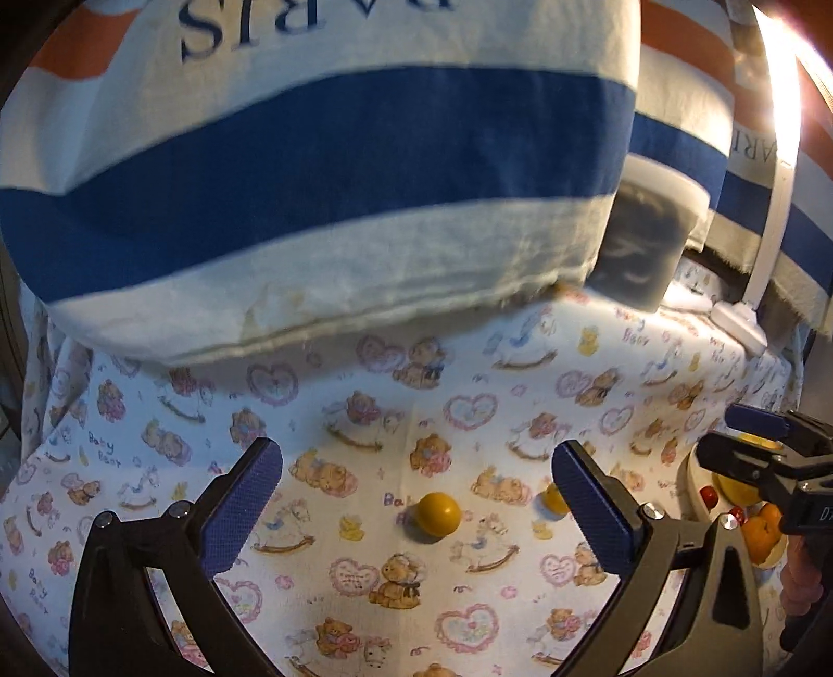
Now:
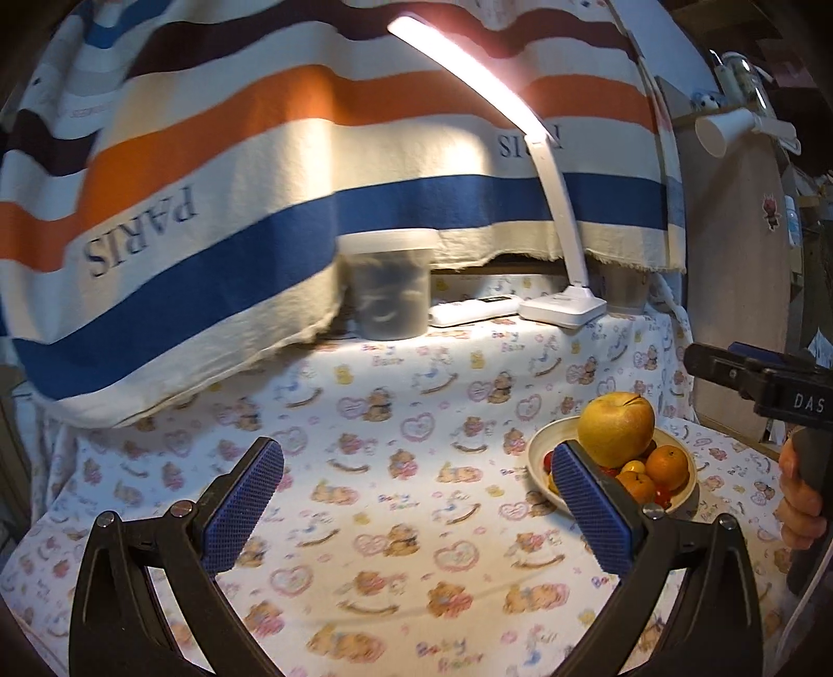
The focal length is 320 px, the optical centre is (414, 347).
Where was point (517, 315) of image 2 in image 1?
[708, 316]
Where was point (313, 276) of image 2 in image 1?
[613, 193]
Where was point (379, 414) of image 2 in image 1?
[593, 398]
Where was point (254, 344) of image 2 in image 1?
[521, 265]
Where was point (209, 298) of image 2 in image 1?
[461, 151]
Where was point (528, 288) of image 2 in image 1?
[706, 286]
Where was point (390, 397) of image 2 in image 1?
[616, 381]
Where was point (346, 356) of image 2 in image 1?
[599, 317]
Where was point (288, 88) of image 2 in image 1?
out of view
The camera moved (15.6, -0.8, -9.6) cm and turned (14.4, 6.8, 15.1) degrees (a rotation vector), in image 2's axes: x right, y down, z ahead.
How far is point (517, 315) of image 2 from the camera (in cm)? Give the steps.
Match in image 1: (708, 316)
Lens distortion: too large to triangulate
Depth by eye: about 39.4 cm
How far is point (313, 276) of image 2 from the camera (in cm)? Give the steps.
Match in image 1: (613, 193)
Lens distortion: too large to triangulate
Depth by eye: about 25.9 cm
